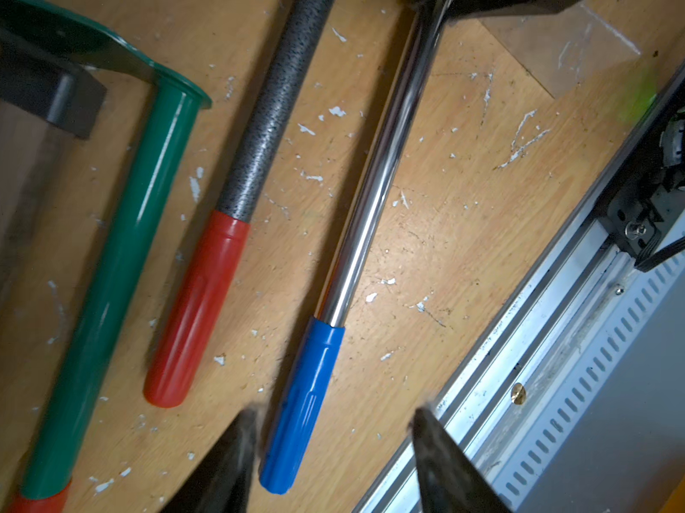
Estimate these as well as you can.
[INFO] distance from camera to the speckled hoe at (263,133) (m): 0.159
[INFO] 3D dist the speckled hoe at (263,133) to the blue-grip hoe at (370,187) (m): 0.072
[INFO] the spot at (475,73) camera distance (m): 0.223
